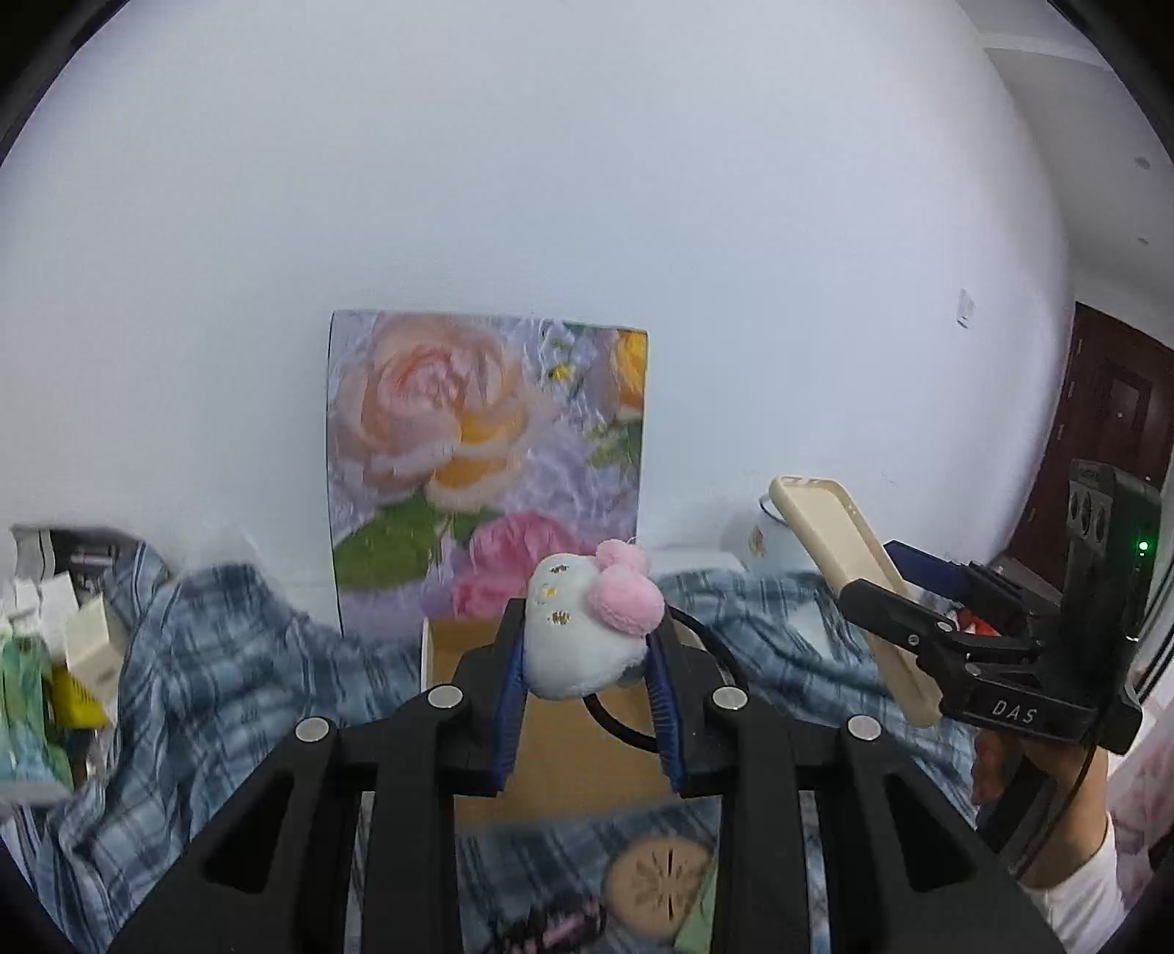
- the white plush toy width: 3.2 centimeters
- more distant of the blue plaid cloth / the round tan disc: the blue plaid cloth
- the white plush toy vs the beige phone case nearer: the white plush toy
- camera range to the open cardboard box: 30.0 centimeters
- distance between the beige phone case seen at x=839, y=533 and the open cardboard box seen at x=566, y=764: 25.4 centimeters
